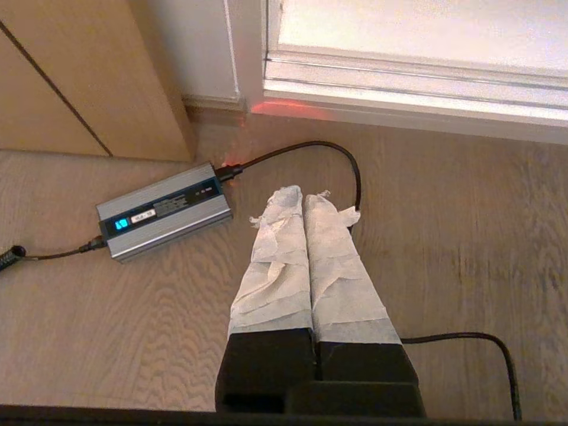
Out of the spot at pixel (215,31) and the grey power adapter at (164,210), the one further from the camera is the grey power adapter at (164,210).
